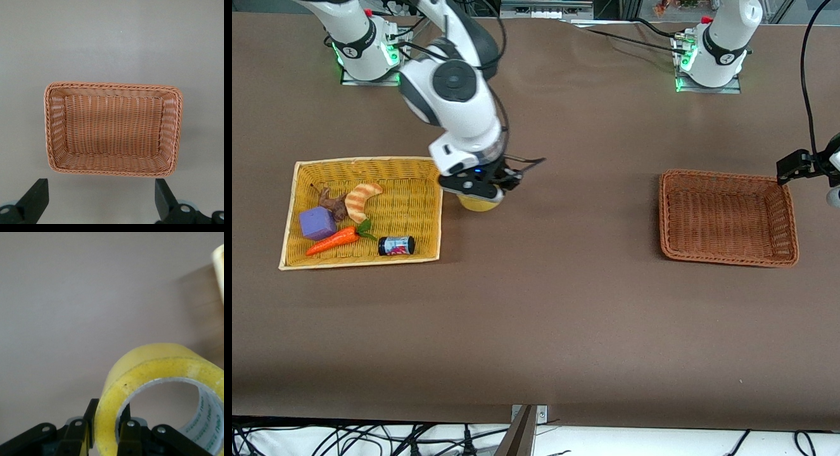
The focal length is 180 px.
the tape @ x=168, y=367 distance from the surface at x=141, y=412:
26 centimetres
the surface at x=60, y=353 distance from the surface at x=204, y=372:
29 centimetres
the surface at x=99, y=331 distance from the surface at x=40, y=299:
13 centimetres
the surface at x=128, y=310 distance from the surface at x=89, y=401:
19 centimetres
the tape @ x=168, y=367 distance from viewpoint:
11 centimetres
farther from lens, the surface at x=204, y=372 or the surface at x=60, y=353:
the surface at x=60, y=353
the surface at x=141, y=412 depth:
34 centimetres
